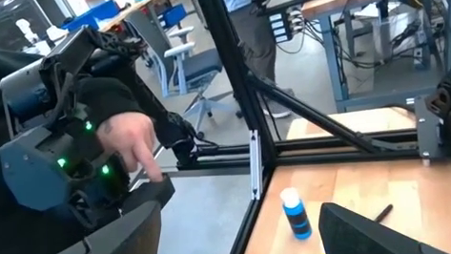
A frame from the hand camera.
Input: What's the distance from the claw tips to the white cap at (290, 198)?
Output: 0.418 m
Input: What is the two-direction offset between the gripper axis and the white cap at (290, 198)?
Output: right by 0.114 m; down by 0.177 m
